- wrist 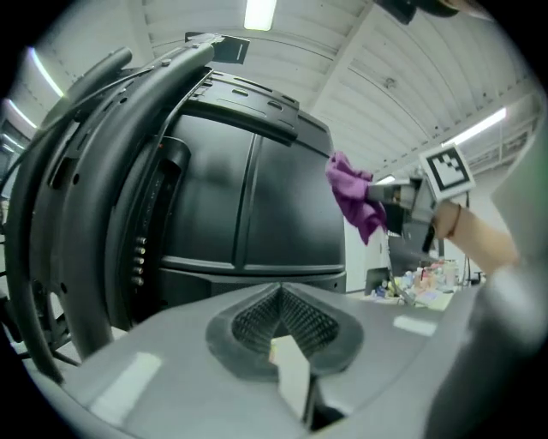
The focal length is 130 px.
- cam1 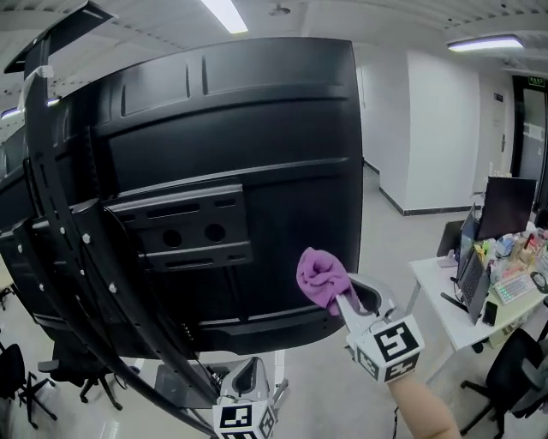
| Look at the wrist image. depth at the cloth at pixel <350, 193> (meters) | 0.197 |
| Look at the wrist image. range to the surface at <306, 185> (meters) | 0.298 |
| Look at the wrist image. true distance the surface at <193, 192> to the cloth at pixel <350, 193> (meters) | 0.263 |
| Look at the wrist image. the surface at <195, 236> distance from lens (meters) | 0.183 |
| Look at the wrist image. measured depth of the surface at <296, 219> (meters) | 0.265 |
